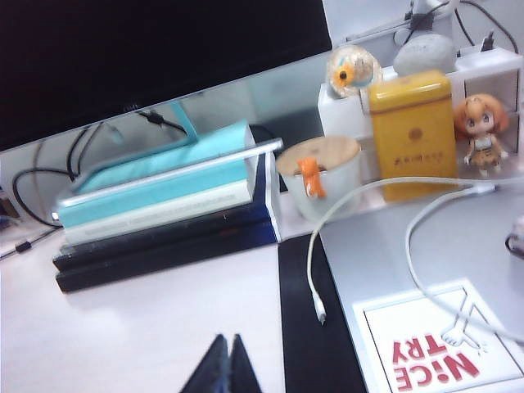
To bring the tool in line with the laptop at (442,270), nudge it right.
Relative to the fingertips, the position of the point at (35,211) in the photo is higher.
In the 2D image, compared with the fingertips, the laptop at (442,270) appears higher.
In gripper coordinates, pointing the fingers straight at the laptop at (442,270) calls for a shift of 6 in to the right and 5 in down.
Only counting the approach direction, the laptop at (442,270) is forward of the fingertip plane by 7 in.
